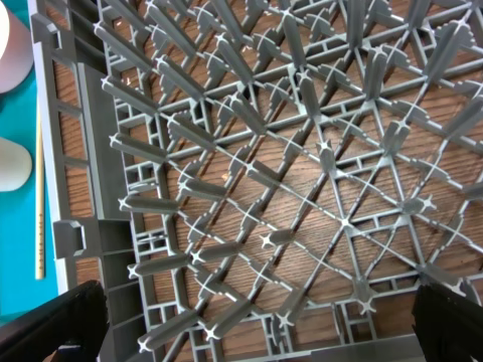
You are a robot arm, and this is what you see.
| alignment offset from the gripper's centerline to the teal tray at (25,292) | 272 mm left / 202 mm down |
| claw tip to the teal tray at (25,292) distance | 399 mm |
